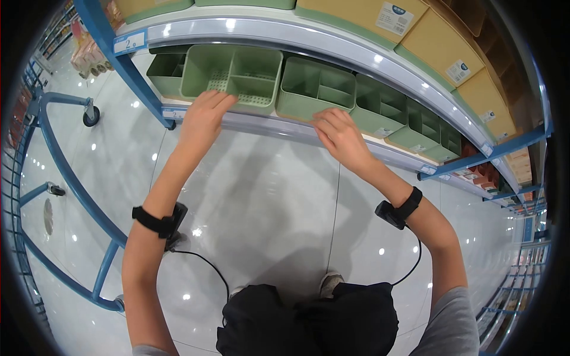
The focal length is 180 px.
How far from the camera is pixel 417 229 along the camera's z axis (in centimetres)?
23.9

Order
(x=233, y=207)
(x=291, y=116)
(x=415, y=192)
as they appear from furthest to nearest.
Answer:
(x=233, y=207) > (x=291, y=116) > (x=415, y=192)

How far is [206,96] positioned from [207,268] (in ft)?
1.512

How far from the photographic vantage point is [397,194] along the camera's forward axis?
0.845ft

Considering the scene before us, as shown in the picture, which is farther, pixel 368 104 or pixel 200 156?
pixel 368 104

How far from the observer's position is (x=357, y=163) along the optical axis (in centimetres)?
28.0

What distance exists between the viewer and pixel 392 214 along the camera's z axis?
0.926 ft

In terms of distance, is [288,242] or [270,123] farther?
[288,242]

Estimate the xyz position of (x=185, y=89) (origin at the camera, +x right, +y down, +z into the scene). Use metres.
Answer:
(-0.169, -0.158, 0.264)

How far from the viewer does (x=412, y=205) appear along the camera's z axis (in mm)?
239

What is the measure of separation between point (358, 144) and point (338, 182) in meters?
0.316

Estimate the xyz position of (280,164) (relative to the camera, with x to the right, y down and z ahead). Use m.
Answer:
(0.000, -0.043, 0.558)

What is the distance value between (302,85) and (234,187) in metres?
0.342

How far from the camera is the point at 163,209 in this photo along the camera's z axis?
0.220 m

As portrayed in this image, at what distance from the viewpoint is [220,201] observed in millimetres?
508

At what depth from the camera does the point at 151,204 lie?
0.214 metres

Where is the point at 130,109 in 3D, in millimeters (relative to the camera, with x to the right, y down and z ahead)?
(-600, -278, 509)

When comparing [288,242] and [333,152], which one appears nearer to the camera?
[333,152]

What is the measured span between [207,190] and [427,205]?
0.541m

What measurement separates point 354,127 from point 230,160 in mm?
375

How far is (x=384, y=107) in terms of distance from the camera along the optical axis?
0.404m

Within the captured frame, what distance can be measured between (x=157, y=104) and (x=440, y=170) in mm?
990

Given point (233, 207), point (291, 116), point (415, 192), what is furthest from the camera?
point (233, 207)
